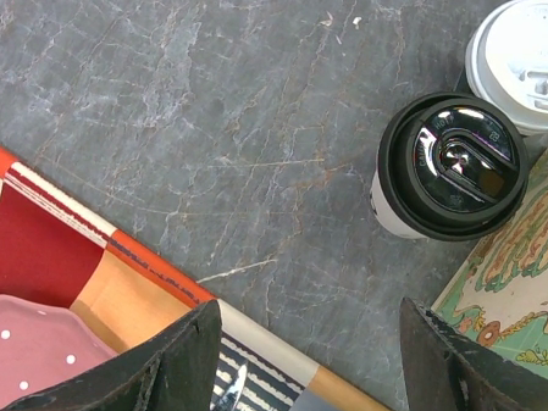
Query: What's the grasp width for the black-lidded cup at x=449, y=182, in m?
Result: 0.083 m
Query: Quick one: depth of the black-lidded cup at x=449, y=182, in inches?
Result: 10.5 in
